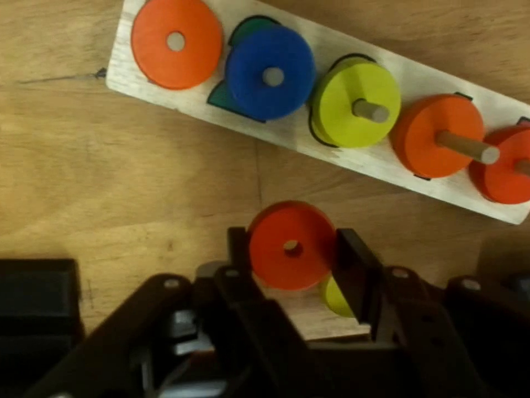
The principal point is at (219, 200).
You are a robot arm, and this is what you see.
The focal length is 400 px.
**With the camera at the origin and axes x right, y down, z forward, what are the coordinates of the red-orange disc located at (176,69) in millimeters?**
(-17, -53, 165)

